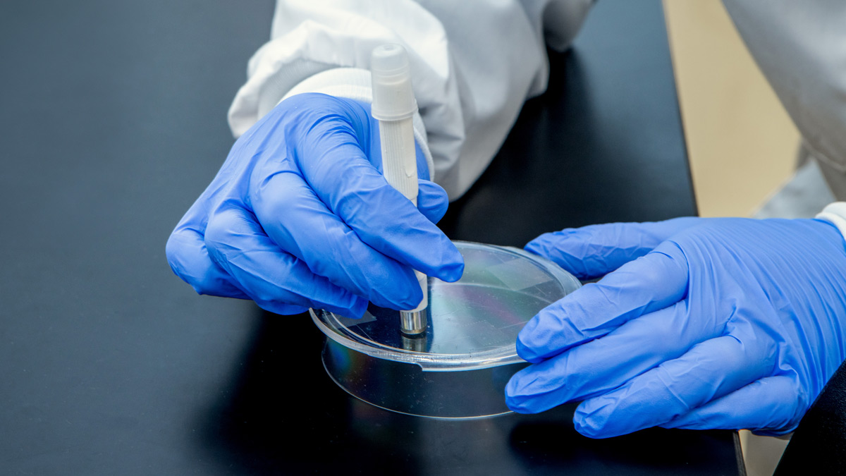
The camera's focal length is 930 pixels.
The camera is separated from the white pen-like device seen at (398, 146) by 34.7 cm.
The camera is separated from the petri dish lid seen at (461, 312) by 38.8 cm.
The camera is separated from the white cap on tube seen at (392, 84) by 33.0 cm.
